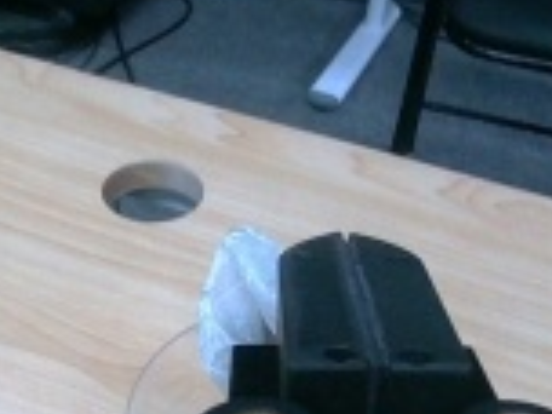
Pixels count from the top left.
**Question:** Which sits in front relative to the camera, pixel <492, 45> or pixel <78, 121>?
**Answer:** pixel <78, 121>

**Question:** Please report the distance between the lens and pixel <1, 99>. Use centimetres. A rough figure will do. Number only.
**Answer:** 45

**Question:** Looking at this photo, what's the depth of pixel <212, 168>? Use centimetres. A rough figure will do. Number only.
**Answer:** 41

